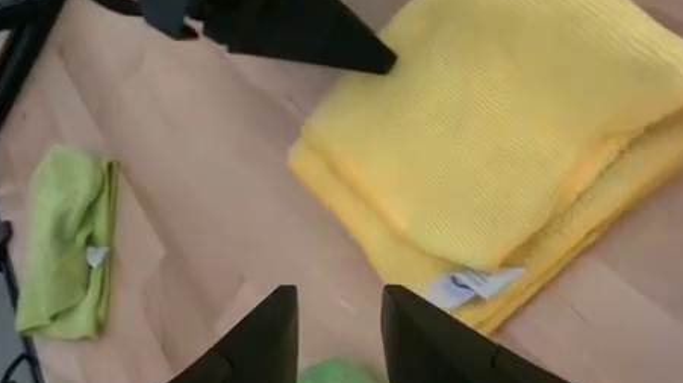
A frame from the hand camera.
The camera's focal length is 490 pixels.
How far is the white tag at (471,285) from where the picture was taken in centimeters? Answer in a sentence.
It's roughly 21.9 cm from the lens.
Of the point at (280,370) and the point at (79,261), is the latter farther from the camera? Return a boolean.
true
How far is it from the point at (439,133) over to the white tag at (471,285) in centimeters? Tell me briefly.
roughly 7.3 cm
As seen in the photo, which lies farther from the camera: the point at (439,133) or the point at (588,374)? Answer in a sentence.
The point at (439,133) is farther.
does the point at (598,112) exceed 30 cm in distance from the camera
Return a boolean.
false
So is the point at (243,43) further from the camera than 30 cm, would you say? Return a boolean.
false
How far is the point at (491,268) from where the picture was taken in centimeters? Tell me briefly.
Roughly 21.5 cm.
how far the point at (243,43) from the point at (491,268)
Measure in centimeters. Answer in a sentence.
I'd say 15.3 cm.
